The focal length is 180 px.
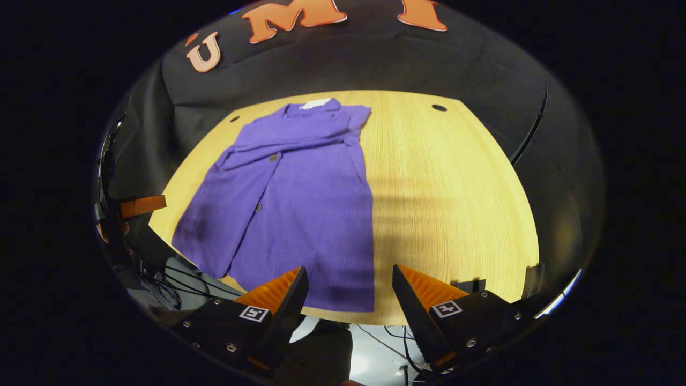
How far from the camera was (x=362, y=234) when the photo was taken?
223 mm

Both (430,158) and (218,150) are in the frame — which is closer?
(430,158)

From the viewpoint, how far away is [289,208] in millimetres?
251

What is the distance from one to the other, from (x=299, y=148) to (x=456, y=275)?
1.239 ft

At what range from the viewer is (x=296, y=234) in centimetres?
22.7

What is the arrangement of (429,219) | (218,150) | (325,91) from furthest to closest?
(325,91) → (218,150) → (429,219)

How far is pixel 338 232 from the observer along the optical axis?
22.6 cm

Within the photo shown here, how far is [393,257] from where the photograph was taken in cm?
20.4

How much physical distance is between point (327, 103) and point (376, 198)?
0.416 m

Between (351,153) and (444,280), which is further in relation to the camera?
(351,153)

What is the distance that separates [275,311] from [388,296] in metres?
0.152

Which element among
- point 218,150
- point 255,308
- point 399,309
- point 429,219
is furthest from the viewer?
point 218,150

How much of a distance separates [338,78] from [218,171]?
56.2cm

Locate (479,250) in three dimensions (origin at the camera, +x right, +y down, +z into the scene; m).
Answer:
(0.199, 0.087, 0.185)

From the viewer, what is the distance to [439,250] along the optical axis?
0.199m

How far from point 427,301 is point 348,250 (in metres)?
0.139

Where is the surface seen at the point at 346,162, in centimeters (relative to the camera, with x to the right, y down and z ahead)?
(0.4, -7.2, 30.1)

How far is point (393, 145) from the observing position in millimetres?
331

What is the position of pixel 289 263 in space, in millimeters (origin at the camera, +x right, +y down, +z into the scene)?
(-72, 97, 204)

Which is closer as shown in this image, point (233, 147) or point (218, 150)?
point (233, 147)

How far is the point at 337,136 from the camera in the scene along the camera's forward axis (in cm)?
33.6

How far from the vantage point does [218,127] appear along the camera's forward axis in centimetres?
61.3

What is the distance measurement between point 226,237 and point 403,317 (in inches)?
11.39
